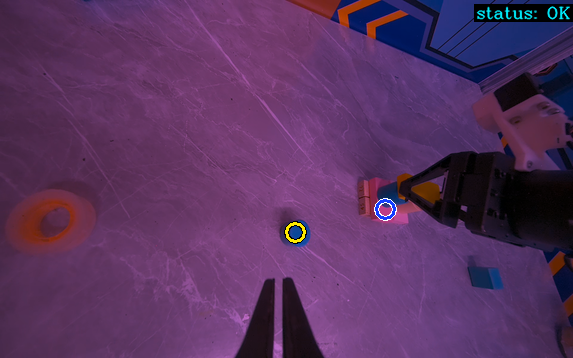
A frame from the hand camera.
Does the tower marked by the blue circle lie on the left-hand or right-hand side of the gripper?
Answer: right
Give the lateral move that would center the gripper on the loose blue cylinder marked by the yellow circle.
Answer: 2.1 centimeters right
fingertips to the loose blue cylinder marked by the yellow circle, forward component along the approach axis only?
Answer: 12.0 centimeters
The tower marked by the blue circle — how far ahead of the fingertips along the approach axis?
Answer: 17.9 centimeters
